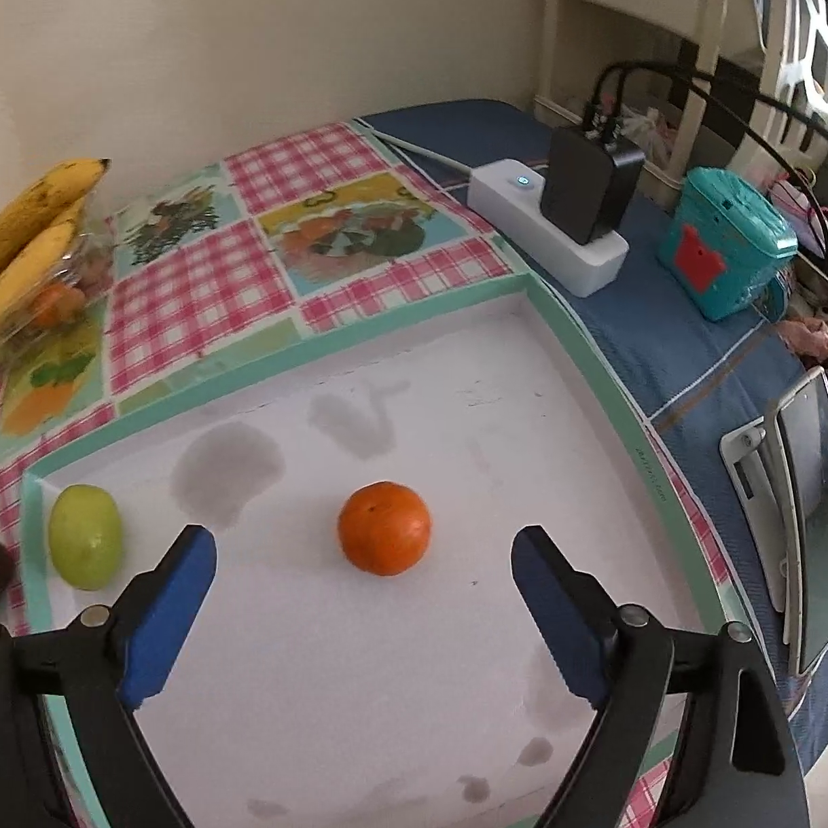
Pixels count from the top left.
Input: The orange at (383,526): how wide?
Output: 1.4 in
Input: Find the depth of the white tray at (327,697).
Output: 5.6 in
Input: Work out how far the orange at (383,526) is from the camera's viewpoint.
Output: 5.7 in
